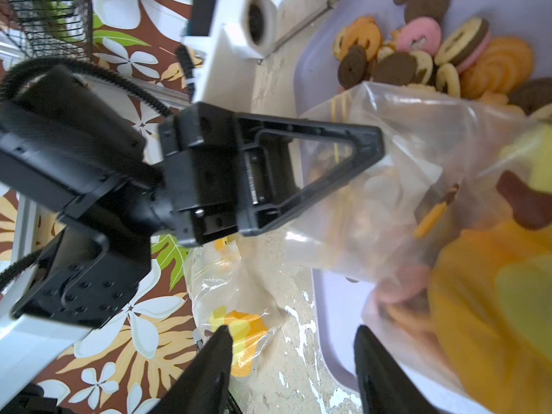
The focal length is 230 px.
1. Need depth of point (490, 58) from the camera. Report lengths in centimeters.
13.5cm.
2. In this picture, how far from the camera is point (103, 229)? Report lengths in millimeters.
179mm.
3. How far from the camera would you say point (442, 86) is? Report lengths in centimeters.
15.1cm.
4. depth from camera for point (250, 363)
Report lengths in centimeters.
36.4cm.
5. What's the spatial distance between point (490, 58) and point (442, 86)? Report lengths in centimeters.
2.7cm.
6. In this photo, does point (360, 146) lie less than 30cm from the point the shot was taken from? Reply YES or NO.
YES.
